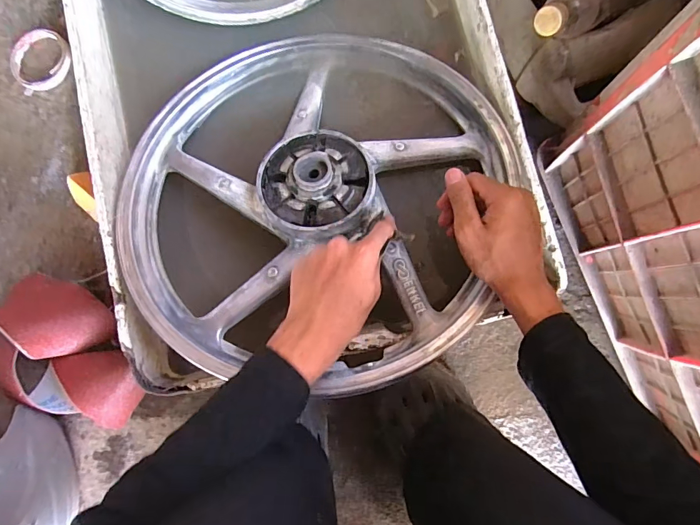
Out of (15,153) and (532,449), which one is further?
(15,153)

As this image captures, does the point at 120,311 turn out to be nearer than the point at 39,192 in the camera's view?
Yes

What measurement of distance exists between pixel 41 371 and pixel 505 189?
24.43 inches

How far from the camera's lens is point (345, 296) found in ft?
1.186

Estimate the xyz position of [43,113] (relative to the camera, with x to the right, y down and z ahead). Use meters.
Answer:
(-0.449, -0.219, 0.610)

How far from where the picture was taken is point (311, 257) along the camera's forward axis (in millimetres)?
384

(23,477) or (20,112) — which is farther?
(20,112)

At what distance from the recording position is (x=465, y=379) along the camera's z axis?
21.43 inches

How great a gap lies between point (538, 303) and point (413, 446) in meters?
0.237

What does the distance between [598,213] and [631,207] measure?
0.218 ft

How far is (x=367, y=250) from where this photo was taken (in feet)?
1.223

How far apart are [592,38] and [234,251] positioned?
515 millimetres

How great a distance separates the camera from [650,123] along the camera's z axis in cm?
34.7

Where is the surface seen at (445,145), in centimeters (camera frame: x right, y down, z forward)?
(11.1, -13.6, 48.5)

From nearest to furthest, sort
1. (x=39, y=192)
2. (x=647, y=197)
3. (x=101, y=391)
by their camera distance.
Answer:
(x=647, y=197) → (x=101, y=391) → (x=39, y=192)

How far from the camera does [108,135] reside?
0.500 metres

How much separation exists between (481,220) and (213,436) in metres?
0.285

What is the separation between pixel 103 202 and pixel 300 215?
8.90 inches

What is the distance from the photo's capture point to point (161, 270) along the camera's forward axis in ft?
1.494

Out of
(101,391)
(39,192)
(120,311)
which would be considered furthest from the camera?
(39,192)

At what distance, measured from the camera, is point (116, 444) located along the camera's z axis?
0.552 metres

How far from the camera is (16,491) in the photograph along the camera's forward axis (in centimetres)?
43.8

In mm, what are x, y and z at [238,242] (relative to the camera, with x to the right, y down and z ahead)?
(-159, -29, 593)
